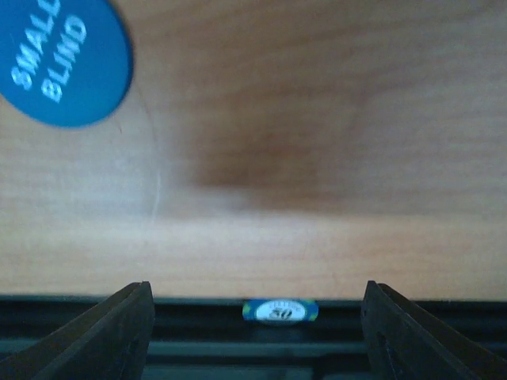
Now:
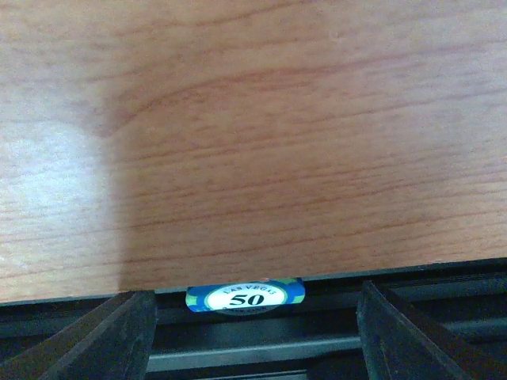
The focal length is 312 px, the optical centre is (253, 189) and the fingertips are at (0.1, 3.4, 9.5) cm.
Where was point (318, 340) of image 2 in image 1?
[324, 343]
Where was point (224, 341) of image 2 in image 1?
[260, 339]
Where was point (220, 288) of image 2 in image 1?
[267, 303]
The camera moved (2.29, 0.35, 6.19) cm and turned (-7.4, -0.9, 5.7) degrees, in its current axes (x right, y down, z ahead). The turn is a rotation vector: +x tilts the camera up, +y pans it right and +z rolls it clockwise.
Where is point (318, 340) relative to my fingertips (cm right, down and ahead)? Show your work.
In image 1: (324, 343)
Lens distortion: small
Without the rotation = (324, 343) rotated by (7.4, 0.9, -5.7) degrees = (338, 289)
Disparity in y = 289 - 340 = -51 px
Pixels from centre = 289 - 189 = 100 px
Depth = (focal length * move down - pixels from centre * move ahead) / disparity = (312 * 0.35 - 100 * 6.19) / (-51) = (109.2 - 619) / (-51) = -509.8 / (-51) = 10.0 cm
Right of the camera = (x - centre x) * depth / focal length = (318 - 253) * 10.0 / 312 = 2.1 cm
Down from the camera = (y - centre y) * depth / focal length = (340 - 189) * 10.0 / 312 = 4.8 cm
Offset = (right, down, depth) - fingertips = (2.1, 4.8, 10.0) - (0.1, 3.4, 9.5) = (2.0, 1.4, 0.5) cm
Between the fingers? maybe
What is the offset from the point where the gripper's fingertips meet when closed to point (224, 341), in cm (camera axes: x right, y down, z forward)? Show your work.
In image 1: (260, 339)
Lens distortion: small
Without the rotation = (260, 339) rotated by (7.4, 0.9, -5.7) degrees = (277, 291)
Disparity in x = 277 - 224 = 53 px
Pixels from centre = 277 - 253 = 24 px
Depth = (focal length * move right - pixels from centre * move ahead) / disparity = (312 * 2.29 - 24 * 6.19) / 53 = (714.48 - 148.56) / 53 = 565.92 / 53 = 10.7 cm
Right of the camera = (x - centre x) * depth / focal length = (224 - 253) * 10.7 / 312 = -1.0 cm
Down from the camera = (y - centre y) * depth / focal length = (341 - 189) * 10.7 / 312 = 5.2 cm
Offset = (right, down, depth) - fingertips = (-1.0, 5.2, 10.7) - (0.1, 3.4, 9.5) = (-1.1, 1.8, 1.2) cm
Between the fingers? no
